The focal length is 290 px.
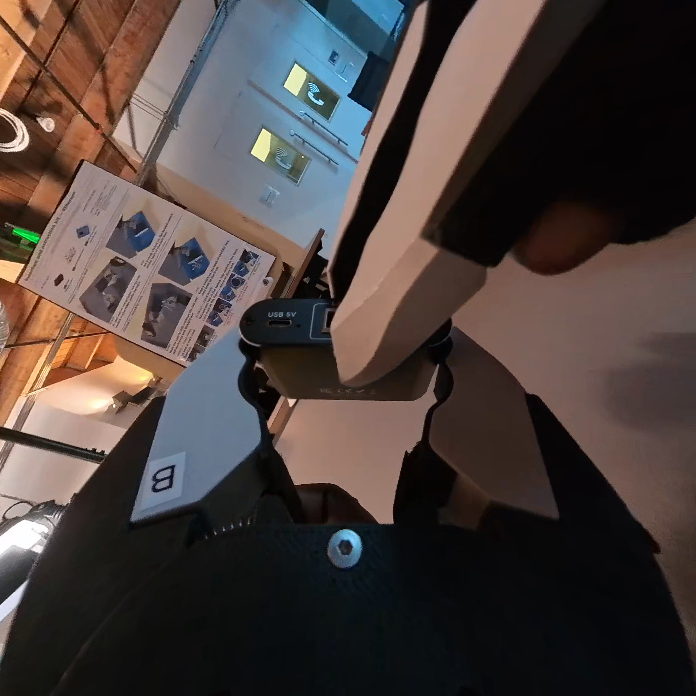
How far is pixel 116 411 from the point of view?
461.6cm

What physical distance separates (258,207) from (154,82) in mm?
1877

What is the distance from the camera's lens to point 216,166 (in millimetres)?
4212

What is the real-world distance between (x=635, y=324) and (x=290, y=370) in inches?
6.12

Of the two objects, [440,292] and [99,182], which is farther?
[99,182]

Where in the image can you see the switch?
(301, 370)

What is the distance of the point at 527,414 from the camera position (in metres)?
0.080

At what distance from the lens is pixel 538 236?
0.174 feet

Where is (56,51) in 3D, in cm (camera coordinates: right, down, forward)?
(-269.5, -273.5, 269.5)

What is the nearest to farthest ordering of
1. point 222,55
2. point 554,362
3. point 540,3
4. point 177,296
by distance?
point 540,3 → point 554,362 → point 177,296 → point 222,55

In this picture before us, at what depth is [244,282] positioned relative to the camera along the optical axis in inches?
23.46

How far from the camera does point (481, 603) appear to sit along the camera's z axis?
4.3cm

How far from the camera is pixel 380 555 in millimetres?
49

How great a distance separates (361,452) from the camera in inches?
11.49

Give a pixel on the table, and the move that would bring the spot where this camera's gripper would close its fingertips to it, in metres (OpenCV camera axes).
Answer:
(564, 339), offset (0.119, 0.005, 0.016)

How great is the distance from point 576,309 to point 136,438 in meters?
0.204

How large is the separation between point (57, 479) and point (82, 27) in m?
5.323

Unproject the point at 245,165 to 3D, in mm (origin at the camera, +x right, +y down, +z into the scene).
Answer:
(-1521, -2696, 4322)

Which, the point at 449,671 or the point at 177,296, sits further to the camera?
the point at 177,296
